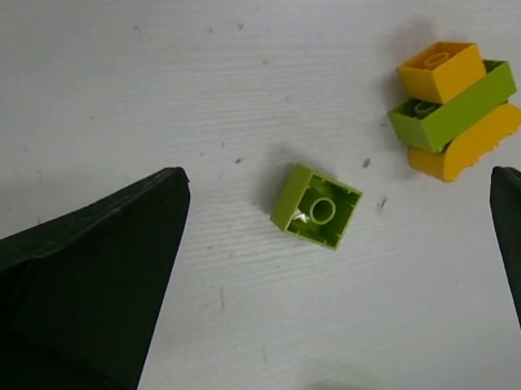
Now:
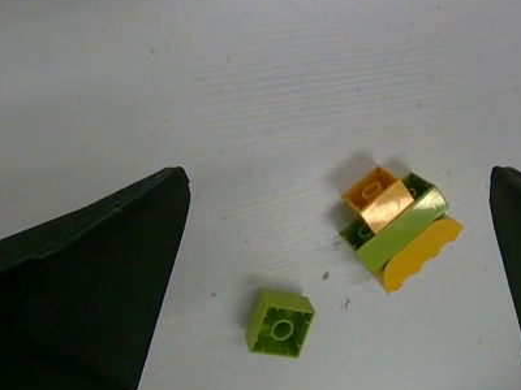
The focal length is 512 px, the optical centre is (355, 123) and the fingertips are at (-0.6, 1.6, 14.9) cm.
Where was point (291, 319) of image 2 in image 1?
[333, 199]
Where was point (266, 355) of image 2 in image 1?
[301, 240]
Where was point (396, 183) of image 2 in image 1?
[466, 52]
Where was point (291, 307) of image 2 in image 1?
[335, 182]
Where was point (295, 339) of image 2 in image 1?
[334, 226]
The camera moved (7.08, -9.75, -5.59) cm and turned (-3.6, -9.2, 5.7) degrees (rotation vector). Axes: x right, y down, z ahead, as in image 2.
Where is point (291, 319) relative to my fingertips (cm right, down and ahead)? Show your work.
Match in image 1: (333, 199)
Lens distortion: small
With the camera's turn undone = (333, 199) rotated by (3.6, 9.2, -5.7) degrees = (421, 164)
Disparity in y = 164 - 319 = -155 px
Pixels from centre = 164 - 123 = 41 px
Depth = (focal length * move down - pixels from centre * move ahead) / disparity = (512 * (-9.75) - 41 * (-5.59)) / (-155) = (-4992 - (-229.19)) / (-155) = -4762.81 / (-155) = 30.7 cm
Right of the camera ≈ -3.9 cm
Down from the camera ≈ 11.9 cm
Offset = (right, down, depth) - fingertips = (-3.9, 11.9, 30.7) - (-0.6, 1.6, 14.9) = (-3.3, 10.3, 15.8) cm
Between the fingers? no
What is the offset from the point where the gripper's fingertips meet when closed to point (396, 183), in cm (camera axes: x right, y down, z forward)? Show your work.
Match in image 1: (466, 52)
Lens distortion: small
With the camera's turn undone = (466, 52) rotated by (3.6, 9.2, -5.7) degrees = (548, -1)
Disparity in y = -1 - 183 = -184 px
Pixels from centre = -1 - 123 = -124 px
Depth = (focal length * move down - pixels from centre * move ahead) / disparity = (512 * (-9.75) - (-124) * (-5.59)) / (-184) = (-4992 - 693.16) / (-184) = -5685.16 / (-184) = 30.9 cm
Right of the camera = (x - centre x) * depth / focal length = (396 - 355) * 30.9 / 512 = 2.5 cm
Down from the camera = (y - centre y) * depth / focal length = (183 - 123) * 30.9 / 512 = 3.6 cm
Offset = (right, down, depth) - fingertips = (2.5, 3.6, 30.9) - (-0.6, 1.6, 14.9) = (3.1, 2.0, 16.0) cm
Between the fingers? no
